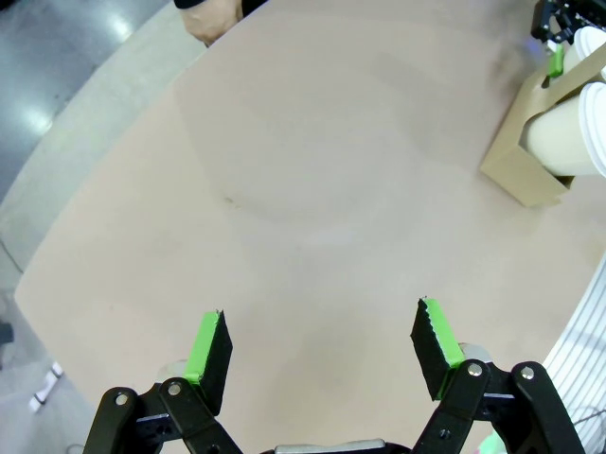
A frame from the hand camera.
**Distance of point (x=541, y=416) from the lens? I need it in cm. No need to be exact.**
Around 7 cm

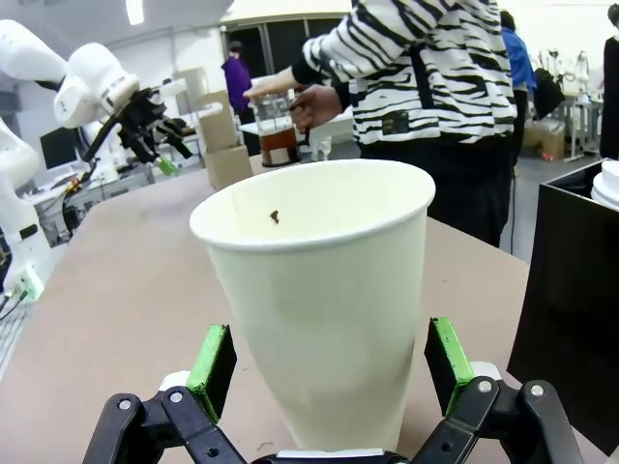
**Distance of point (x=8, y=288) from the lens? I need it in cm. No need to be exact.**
Around 68 cm

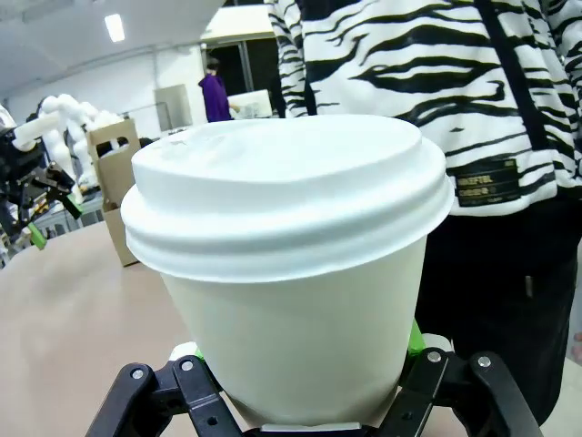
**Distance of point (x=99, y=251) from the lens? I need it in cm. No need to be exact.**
Around 57 cm

